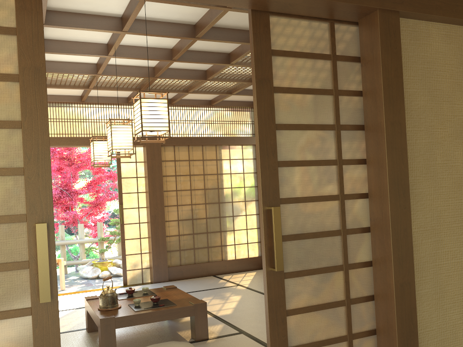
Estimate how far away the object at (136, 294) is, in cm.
478.4
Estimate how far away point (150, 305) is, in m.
4.269
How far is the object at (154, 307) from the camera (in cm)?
416.1
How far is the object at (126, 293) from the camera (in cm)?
487.4
